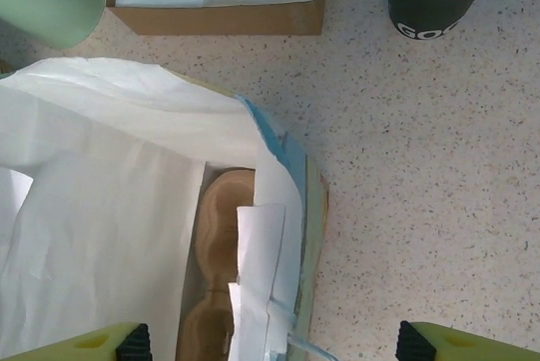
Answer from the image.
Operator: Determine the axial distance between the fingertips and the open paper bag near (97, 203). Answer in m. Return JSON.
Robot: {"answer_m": 0.139}
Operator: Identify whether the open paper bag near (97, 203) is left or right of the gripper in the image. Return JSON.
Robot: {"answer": "left"}
